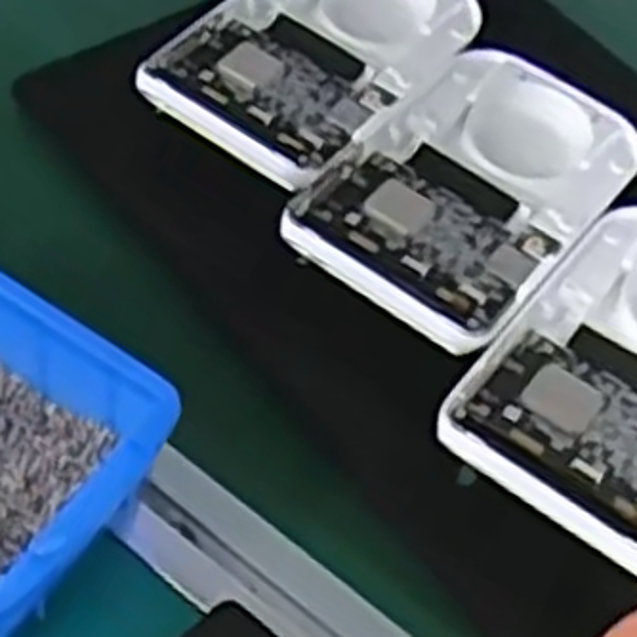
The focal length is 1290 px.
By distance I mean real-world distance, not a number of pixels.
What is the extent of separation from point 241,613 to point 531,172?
233 mm

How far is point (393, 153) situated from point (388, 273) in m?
0.068

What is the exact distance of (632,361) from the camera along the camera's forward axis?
49.9cm

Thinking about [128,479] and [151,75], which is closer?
[128,479]

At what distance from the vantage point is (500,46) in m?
0.588

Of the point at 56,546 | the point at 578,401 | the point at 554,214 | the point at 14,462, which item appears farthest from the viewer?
the point at 554,214

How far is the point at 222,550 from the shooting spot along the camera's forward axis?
1.483ft

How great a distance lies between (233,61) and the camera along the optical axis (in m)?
0.561

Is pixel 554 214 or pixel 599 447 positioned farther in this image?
pixel 554 214

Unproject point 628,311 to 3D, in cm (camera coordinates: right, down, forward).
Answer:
(12.0, -0.3, 51.3)

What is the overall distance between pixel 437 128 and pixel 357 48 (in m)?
0.058

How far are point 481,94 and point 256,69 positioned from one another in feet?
0.324

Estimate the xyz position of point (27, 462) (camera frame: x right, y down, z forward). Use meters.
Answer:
(-0.099, 0.049, 0.432)

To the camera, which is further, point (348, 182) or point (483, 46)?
point (483, 46)

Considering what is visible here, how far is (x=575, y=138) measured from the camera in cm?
55.7

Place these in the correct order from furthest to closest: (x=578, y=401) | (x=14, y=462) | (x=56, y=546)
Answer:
(x=578, y=401), (x=14, y=462), (x=56, y=546)

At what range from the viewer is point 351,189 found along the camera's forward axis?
0.525 metres

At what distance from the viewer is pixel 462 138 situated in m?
0.555

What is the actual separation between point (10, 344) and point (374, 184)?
0.169 meters

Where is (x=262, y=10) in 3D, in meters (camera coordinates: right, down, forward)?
(-0.026, -0.140, 0.585)

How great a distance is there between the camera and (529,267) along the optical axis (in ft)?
1.687

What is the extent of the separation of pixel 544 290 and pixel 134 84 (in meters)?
0.187

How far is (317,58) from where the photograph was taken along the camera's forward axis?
571mm
